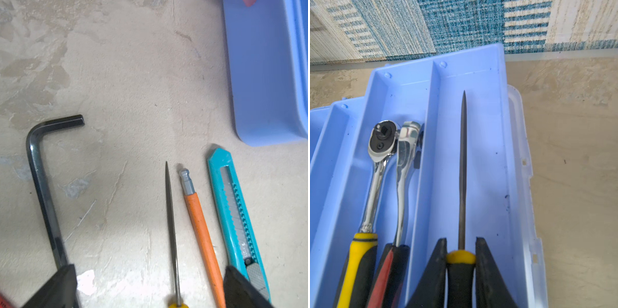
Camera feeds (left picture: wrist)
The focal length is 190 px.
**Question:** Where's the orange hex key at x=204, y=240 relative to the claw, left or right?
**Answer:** Right

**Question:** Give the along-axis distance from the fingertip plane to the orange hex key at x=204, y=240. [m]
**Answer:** 0.062 meters

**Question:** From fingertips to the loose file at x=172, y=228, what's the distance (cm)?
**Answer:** 8.0 centimeters

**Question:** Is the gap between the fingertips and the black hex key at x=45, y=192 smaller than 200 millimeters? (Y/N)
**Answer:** Y

